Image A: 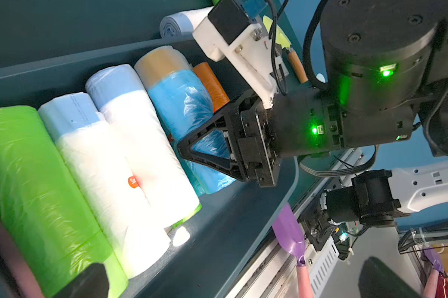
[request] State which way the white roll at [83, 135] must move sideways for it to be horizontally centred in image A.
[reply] right
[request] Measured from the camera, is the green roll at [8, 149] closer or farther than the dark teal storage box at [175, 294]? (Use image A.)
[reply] closer
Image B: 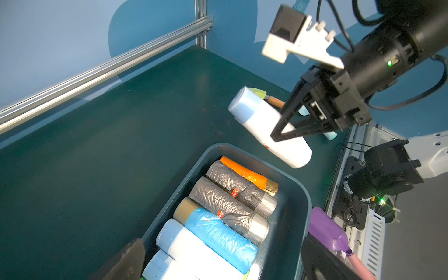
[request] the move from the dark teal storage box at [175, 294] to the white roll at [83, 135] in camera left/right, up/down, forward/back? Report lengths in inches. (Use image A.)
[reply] 2.2 left; 6.0 up; 2.4 back
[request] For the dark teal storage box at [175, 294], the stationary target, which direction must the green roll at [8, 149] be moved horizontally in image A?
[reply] right
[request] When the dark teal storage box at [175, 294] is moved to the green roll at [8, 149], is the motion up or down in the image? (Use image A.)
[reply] up
